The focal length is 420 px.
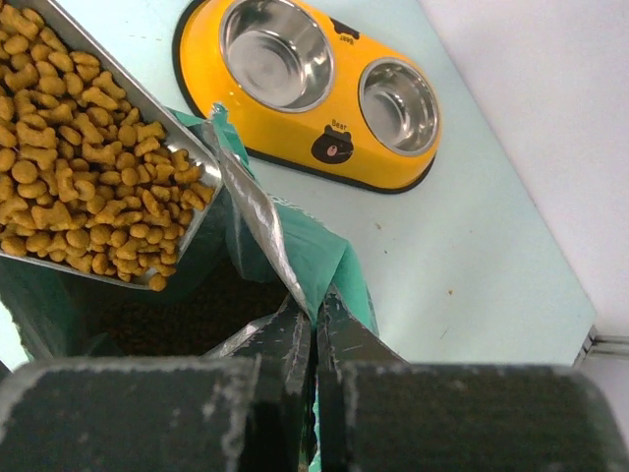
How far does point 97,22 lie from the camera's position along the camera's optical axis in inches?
16.61

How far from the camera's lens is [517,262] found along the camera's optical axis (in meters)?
0.689

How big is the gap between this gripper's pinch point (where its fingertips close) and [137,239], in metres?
0.066

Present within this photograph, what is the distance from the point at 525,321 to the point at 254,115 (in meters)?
0.536

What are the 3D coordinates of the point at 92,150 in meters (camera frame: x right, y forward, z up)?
(-0.072, 0.136, 0.027)

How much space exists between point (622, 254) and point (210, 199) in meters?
0.755

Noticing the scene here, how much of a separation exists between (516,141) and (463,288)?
0.886ft

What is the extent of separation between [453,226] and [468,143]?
0.480ft

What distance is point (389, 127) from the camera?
0.588 m

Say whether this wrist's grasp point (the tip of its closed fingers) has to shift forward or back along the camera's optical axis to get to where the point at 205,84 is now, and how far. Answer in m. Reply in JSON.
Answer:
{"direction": "forward", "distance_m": 0.297}

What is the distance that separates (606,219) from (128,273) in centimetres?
74.1

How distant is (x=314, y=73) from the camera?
1.661 feet

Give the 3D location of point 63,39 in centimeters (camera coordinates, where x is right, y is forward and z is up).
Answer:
(-7.7, 13.0, 6.1)

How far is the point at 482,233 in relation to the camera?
2.158 feet

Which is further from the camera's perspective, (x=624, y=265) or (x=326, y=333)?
(x=624, y=265)

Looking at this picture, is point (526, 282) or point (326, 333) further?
point (526, 282)

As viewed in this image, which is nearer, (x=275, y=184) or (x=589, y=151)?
(x=275, y=184)

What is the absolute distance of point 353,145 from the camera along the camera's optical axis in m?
0.500

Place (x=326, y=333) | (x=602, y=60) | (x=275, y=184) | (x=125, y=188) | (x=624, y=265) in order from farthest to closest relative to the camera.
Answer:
(x=624, y=265), (x=602, y=60), (x=275, y=184), (x=125, y=188), (x=326, y=333)

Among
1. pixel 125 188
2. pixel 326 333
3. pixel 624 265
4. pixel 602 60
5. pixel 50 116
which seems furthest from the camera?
pixel 624 265

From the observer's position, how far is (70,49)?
13.1 cm

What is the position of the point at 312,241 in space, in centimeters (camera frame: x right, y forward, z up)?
(-0.1, 12.6, -0.2)

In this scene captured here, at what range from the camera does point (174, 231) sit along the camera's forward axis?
0.508ft

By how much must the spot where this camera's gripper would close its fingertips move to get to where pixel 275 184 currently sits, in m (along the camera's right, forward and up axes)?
(-0.046, 0.344, 0.078)

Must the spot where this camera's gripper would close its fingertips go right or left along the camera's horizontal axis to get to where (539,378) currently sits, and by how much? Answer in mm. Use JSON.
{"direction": "right", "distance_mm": 18}

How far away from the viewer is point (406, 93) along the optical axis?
585 millimetres

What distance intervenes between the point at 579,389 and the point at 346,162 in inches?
19.45
